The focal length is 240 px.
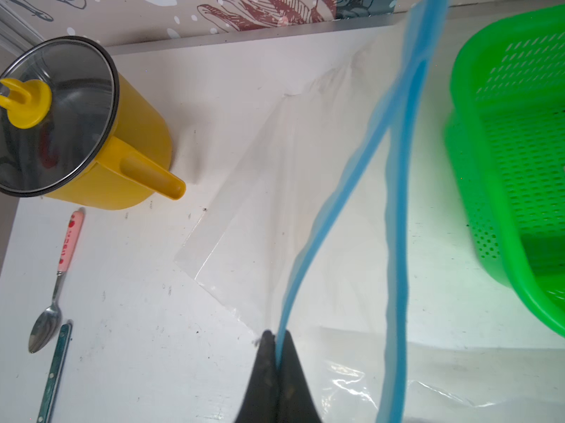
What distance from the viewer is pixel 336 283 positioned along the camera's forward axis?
290 millimetres

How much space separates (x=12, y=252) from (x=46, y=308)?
0.358ft

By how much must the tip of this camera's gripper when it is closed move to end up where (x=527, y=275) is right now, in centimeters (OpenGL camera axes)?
(18.5, 0.4, -8.8)

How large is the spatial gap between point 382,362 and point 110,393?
0.334 meters

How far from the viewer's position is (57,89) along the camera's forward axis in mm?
236

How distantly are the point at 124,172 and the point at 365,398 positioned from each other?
336 mm

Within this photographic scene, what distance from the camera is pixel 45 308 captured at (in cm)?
32.8

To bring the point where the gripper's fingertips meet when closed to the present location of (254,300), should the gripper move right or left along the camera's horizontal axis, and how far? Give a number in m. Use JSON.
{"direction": "left", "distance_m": 0.032}

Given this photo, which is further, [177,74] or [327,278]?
[177,74]

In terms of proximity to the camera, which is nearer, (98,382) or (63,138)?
(63,138)

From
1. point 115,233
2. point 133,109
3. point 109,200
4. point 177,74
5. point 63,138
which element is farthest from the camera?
point 177,74

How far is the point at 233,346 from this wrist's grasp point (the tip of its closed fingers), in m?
0.227

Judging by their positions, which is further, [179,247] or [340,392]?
[179,247]

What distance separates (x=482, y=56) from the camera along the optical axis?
225 mm

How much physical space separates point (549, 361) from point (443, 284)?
0.365 feet

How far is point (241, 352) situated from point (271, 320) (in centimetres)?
5.0

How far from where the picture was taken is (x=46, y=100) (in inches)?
8.69

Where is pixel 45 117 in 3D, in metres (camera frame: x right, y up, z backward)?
(-0.237, 0.088, -0.227)

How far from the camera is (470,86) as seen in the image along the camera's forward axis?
21.5 cm

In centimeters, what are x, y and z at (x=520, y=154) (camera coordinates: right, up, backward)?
(27.7, 6.3, -28.6)

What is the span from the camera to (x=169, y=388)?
0.950 ft

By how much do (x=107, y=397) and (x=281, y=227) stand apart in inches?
11.74

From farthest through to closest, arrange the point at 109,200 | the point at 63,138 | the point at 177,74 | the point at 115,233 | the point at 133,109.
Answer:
the point at 177,74
the point at 115,233
the point at 109,200
the point at 133,109
the point at 63,138

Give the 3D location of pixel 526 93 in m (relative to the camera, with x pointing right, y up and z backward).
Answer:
(0.282, 0.129, -0.284)

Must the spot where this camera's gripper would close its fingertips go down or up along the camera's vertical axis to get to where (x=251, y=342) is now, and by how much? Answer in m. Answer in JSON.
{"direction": "down", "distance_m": 0.099}

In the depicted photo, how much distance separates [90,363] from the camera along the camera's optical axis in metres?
0.307

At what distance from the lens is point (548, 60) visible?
0.249 meters
